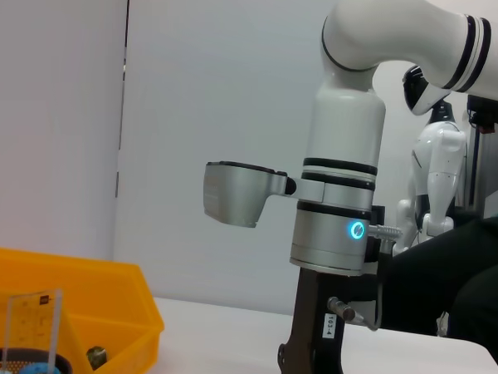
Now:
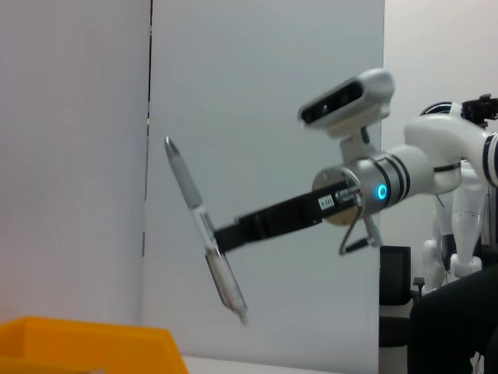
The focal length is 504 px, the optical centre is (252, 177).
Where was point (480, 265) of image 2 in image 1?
[452, 225]
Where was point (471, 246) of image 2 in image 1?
[444, 206]
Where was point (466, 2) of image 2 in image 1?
out of view
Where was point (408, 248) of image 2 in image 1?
[383, 208]
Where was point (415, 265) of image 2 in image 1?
[388, 224]
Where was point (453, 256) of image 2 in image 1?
[426, 215]
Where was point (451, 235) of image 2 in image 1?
[425, 195]
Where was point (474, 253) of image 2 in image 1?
[447, 214]
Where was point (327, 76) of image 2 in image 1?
[314, 18]
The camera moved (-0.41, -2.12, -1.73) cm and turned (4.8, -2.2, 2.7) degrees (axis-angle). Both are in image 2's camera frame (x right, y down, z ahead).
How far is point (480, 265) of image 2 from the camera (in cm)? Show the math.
Same point in image 1: (452, 225)
Lens distortion: small
Corrected for the turn = (452, 225) rotated by (-4.8, 2.2, -2.7) degrees = (480, 259)
Shift in y = 259 - 265 = -6 px, too small to triangulate
Depth ~ 177.2 cm
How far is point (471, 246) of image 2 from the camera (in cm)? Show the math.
Same point in image 1: (444, 206)
Lens distortion: small
Corrected for the turn = (444, 206) rotated by (-4.8, 2.2, -2.7) degrees = (470, 240)
Shift in y = 240 - 246 = -6 px, too small to triangulate
Depth ~ 177.0 cm
